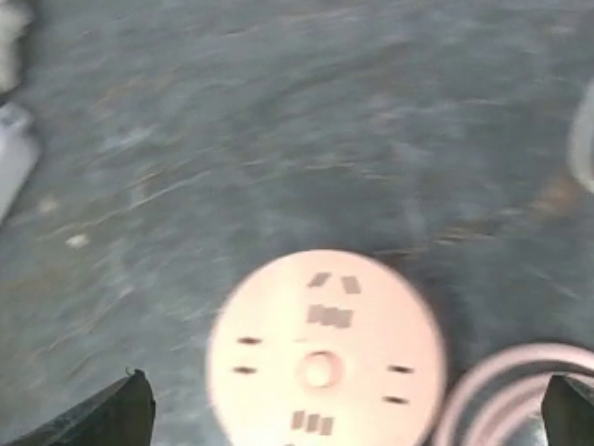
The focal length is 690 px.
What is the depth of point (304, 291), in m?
0.290
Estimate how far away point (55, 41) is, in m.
0.346
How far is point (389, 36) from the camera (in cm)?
31.2
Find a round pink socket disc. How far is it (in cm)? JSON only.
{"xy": [327, 369], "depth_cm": 28.7}
